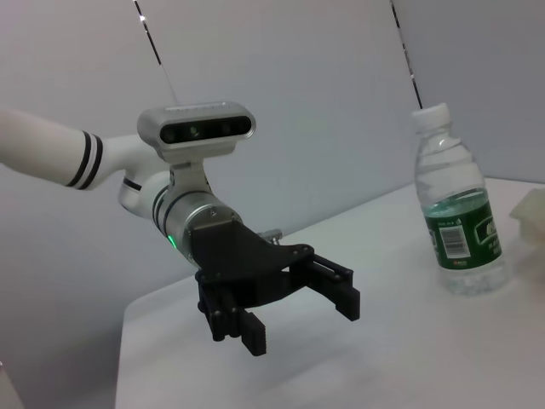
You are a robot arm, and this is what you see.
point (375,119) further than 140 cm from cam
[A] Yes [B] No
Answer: [B] No
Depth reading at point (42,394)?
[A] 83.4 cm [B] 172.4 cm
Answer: [A] 83.4 cm
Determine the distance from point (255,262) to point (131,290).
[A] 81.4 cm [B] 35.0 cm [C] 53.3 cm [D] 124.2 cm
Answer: [C] 53.3 cm
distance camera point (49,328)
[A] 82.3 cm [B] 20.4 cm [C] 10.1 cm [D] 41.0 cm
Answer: [A] 82.3 cm
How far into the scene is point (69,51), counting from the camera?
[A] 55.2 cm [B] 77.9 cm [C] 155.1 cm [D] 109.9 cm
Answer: [B] 77.9 cm
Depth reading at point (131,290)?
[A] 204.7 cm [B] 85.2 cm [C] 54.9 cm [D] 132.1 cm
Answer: [B] 85.2 cm
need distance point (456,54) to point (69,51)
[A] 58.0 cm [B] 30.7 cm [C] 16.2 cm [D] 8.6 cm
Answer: [A] 58.0 cm
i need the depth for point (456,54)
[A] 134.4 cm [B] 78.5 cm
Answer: [B] 78.5 cm
